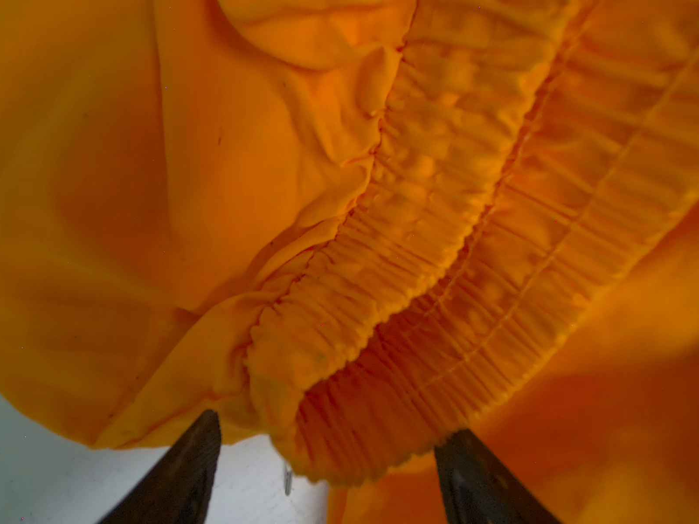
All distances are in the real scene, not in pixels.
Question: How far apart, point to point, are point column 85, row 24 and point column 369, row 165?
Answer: 0.103 metres.

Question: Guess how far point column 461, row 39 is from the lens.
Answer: 0.072 metres.

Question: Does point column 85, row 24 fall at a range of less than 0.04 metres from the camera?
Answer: No.

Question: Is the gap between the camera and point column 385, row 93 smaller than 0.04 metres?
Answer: No.

